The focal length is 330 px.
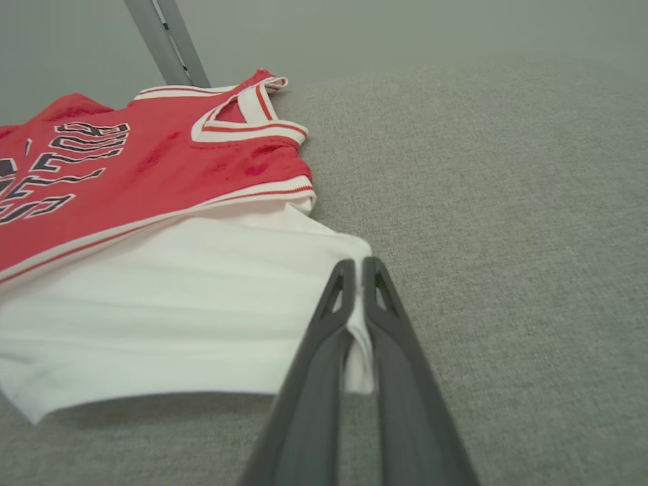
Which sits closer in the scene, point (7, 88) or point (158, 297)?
point (158, 297)

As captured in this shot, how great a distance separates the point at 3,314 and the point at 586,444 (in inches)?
8.73

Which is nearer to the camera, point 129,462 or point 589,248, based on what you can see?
point 129,462

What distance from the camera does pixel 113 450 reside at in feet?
0.381

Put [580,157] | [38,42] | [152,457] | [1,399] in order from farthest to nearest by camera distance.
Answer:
1. [38,42]
2. [580,157]
3. [1,399]
4. [152,457]

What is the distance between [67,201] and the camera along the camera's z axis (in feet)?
0.657

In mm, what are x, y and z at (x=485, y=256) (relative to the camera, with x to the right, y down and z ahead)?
(71, 6, 142)

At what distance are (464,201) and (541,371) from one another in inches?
3.44

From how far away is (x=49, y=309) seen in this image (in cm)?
14.2

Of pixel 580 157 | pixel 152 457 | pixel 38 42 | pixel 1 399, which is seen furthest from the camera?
pixel 38 42

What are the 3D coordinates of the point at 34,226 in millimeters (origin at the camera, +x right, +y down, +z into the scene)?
(-155, -9, 183)

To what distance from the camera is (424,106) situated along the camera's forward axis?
0.242 m

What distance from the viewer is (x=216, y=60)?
0.601 meters

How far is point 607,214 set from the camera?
14.7 cm

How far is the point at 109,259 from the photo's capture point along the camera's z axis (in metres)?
0.157

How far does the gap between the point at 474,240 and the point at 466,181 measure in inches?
1.74

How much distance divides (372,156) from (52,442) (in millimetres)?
198

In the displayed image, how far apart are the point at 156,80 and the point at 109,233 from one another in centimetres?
57.4

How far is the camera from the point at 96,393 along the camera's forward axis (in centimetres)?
12.0

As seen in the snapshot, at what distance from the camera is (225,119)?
25.6 centimetres

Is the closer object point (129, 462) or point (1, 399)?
point (129, 462)

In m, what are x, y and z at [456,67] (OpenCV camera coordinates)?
(0.120, -0.159, 0.290)

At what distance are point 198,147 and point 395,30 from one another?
1.656 feet
